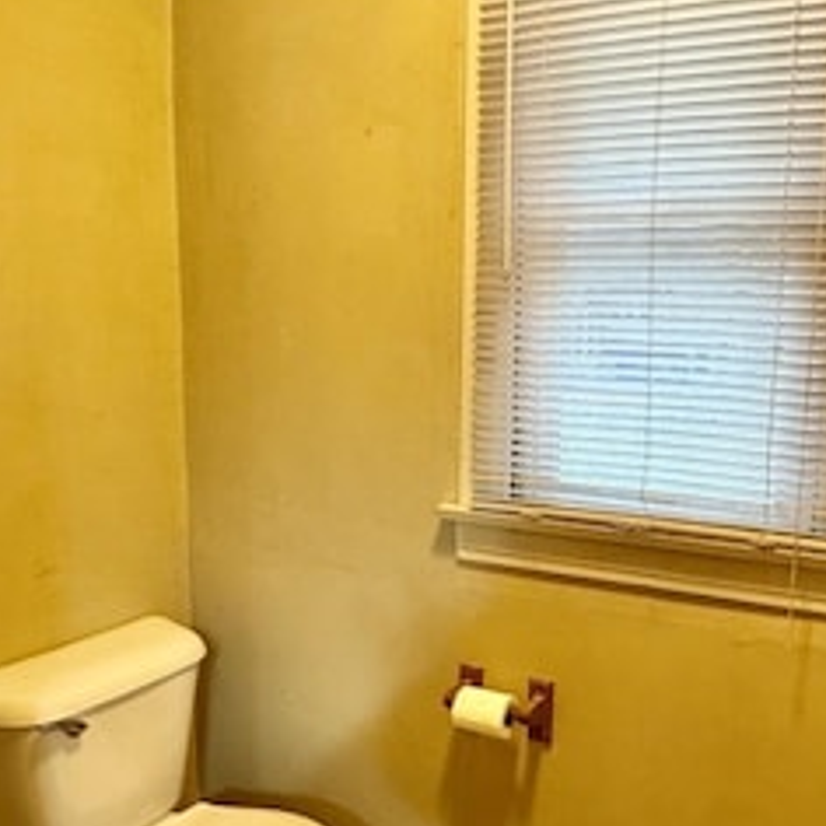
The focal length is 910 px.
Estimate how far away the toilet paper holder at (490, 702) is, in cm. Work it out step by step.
Endpoints: (440, 700), (554, 722)
Real span ≈ 21.4 cm
Span in the image = √((554 - 440)² + (722 - 700)²) = 116 px
Depth = focal length × real span / span in the image = 910 × 21.4 / 116 = 167.9 cm
